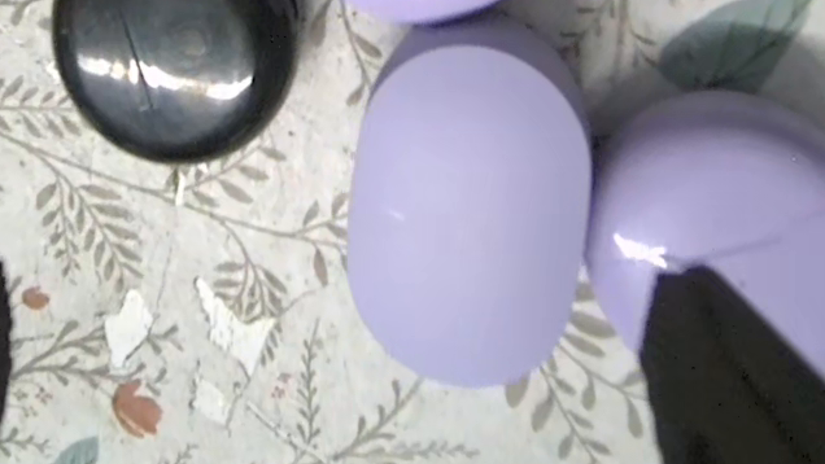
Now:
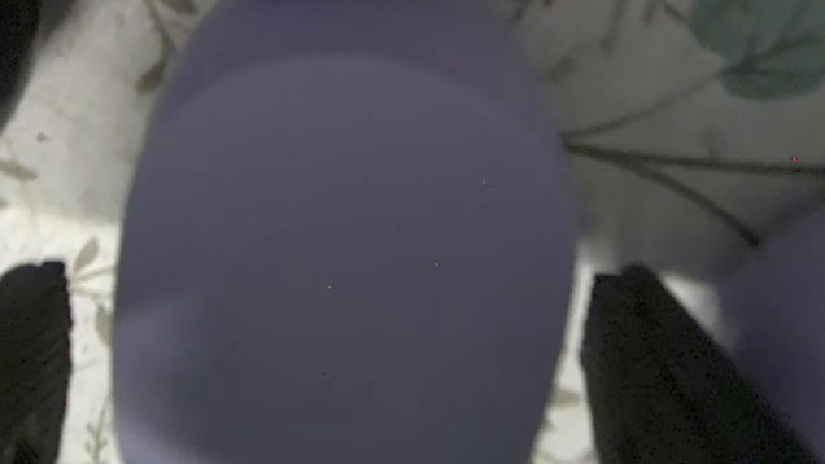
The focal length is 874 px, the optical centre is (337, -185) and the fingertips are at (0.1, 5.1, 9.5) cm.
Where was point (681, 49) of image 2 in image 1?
[656, 83]
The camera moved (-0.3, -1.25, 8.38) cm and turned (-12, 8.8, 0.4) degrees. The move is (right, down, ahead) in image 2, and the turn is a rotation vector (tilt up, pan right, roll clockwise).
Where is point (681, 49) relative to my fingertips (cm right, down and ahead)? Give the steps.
In image 1: (656, 83)
Lens distortion: small
Without the rotation = (656, 83) rotated by (12, -8.8, -0.4) degrees = (502, -117)
Shift in x = 502 - 681 = -179 px
Pixels from centre = 502 - 337 = 165 px
Depth = (focal length * move right - pixels from centre * move ahead) / shift = (874 * (-0.3) - 165 * 8.38) / (-179) = (-262.2 - 1382.7) / (-179) = -1644.9 / (-179) = 9.2 cm
Right of the camera ≈ 3.6 cm
Down from the camera ≈ 2.3 cm
Offset = (right, down, depth) - fingertips = (3.6, 2.3, 9.2) - (0.1, 5.1, 9.5) = (3.5, -2.8, -0.3) cm
Between the fingers? no
